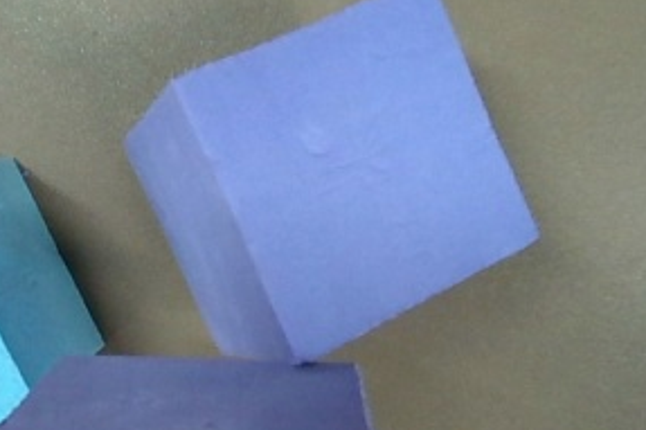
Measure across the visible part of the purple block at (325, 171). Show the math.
True size ≈ 5.7 cm
Opposite edges: (270, 44), (389, 316)
Size in pixels = sqrt((389 - 270)^2 + (316 - 44)^2) = 297 px
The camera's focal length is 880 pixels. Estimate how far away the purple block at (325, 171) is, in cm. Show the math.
Depth = focal length * true size / size in pixels = 880 * 5.7 / 297 = 16.9 cm
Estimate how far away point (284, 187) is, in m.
0.166
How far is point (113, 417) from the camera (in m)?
0.135
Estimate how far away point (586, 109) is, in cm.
23.2
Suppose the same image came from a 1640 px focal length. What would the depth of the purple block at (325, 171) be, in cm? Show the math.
Depth = focal length * true size / size in pixels = 1640 * 5.7 / 297 = 31.5 cm
